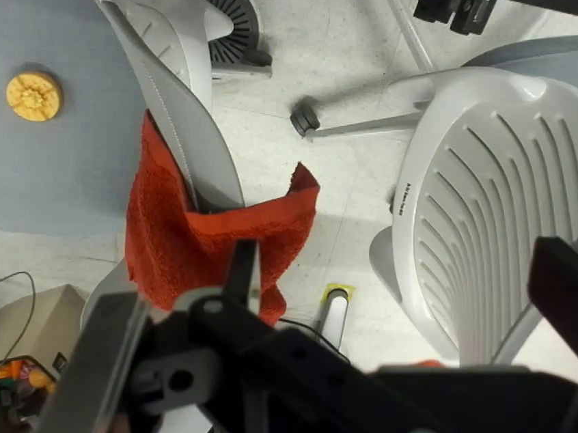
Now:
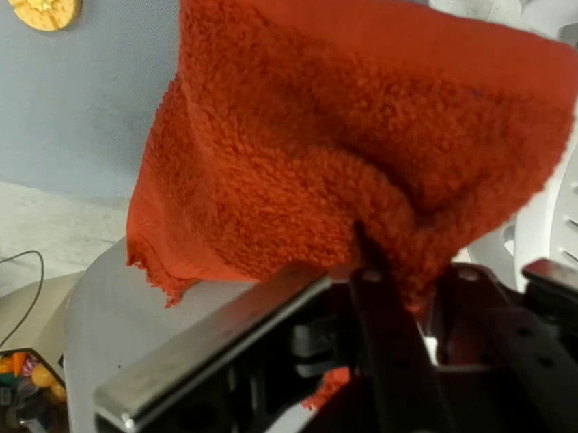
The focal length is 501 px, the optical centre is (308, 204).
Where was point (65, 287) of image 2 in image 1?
[53, 299]
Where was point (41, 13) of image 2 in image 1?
[34, 109]
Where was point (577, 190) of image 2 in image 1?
[423, 220]
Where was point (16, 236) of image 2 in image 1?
[4, 258]
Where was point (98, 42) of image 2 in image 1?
[78, 124]
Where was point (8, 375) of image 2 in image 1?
[8, 380]
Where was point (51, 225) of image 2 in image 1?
[36, 247]
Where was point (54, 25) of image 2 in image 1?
[45, 117]
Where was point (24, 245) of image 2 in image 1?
[12, 266]
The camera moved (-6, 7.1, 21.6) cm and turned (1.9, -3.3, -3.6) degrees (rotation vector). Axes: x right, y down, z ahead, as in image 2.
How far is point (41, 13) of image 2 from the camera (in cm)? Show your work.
In image 1: (34, 109)
Lens distortion: small
Without the rotation = (34, 109) rotated by (-1.9, 3.3, 3.6) degrees = (78, 113)
Parallax in y = 113 − 13 = 100 px
Pixels from centre = 113 − 204 = -91 px
Depth = (focal length × move down − pixels from centre × move ahead) / parallax = (501 × 7.1 − (-91) × 21.6) / 100 = (3557.1 − (-1965.6)) / 100 = 5522.7 / 100 = 55.2 cm
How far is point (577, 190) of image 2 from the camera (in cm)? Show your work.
In image 1: (423, 220)
Lens distortion: small
Without the rotation = (423, 220) rotated by (-1.9, 3.3, 3.6) degrees = (452, 245)
Parallax in x = 452 − 577 = -125 px
Pixels from centre = 452 − 308 = 144 px
Depth = (focal length × move right − pixels from centre × move ahead) / parallax = (501 × (-6) − 144 × 21.6) / (-125) = (-3006 − 3110.4) / (-125) = -6116.4 / (-125) = 48.9 cm
